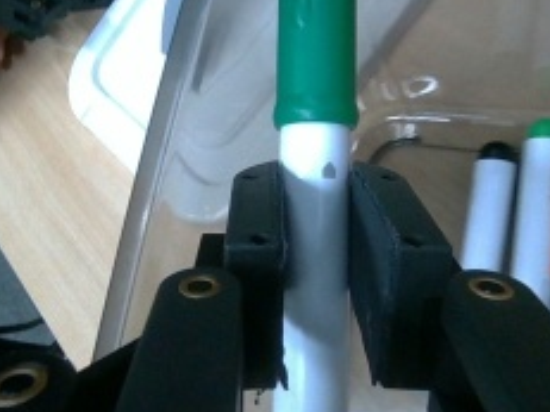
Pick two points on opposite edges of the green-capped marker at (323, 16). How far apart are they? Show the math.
Real size ≈ 1.4 cm
Edges: (279, 16), (355, 16)
Apparent size = 355 - 279 = 76 px
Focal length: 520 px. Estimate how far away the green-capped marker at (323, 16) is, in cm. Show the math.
Distance from the camera = focal length × real size / apparent size = 520 × 1.4 / 76 = 9.6 cm
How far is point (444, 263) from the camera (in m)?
0.074
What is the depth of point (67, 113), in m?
0.348
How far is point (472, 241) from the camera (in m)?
0.211
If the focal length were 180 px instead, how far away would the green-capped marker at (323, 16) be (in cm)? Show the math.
Distance from the camera = focal length × real size / apparent size = 180 × 1.4 / 76 = 3.3 cm
